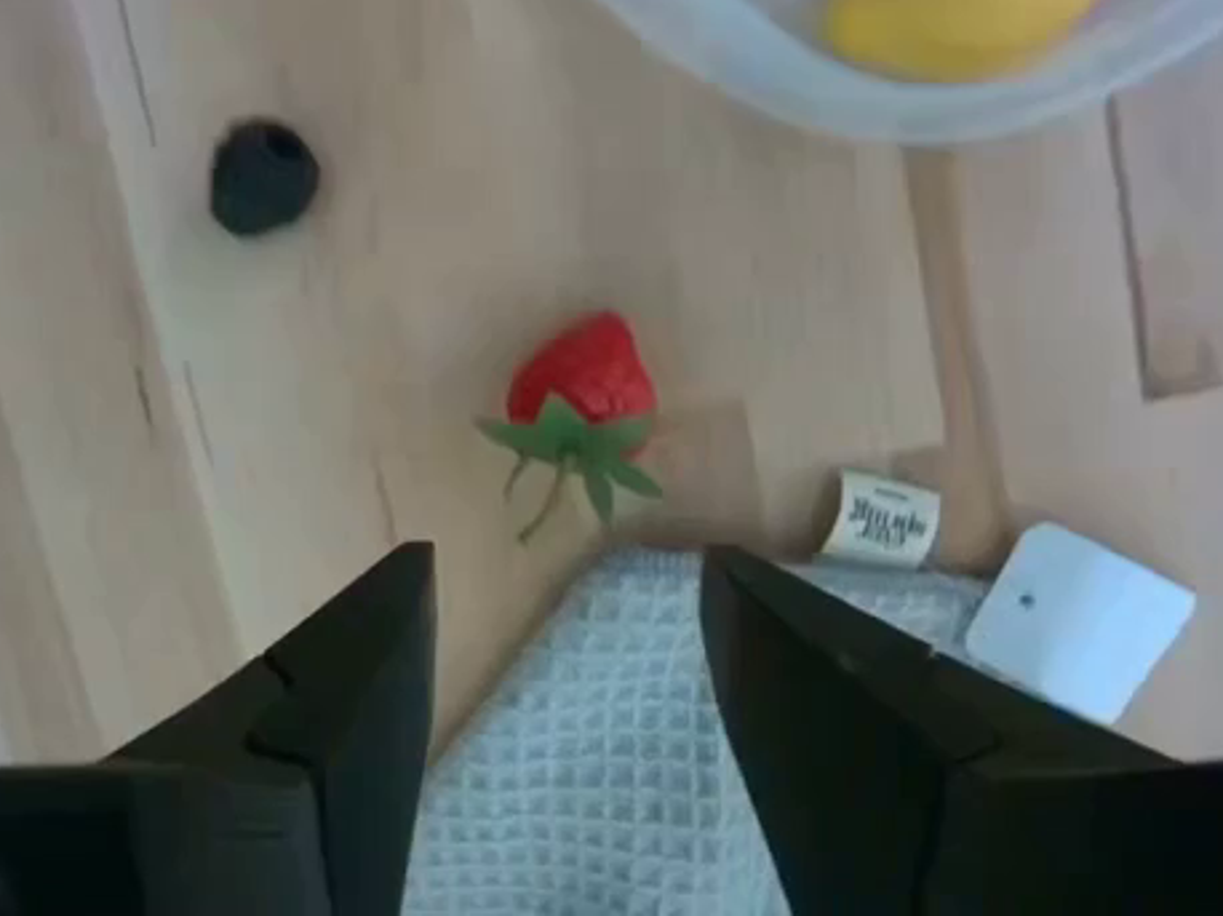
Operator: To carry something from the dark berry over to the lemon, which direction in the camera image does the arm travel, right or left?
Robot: right
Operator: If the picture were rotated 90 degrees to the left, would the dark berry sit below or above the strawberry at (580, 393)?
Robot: below
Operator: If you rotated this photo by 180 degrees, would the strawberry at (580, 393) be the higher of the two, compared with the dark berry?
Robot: yes
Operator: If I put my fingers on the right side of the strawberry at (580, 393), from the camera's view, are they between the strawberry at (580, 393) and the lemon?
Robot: yes
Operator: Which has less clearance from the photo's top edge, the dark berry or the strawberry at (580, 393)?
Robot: the dark berry
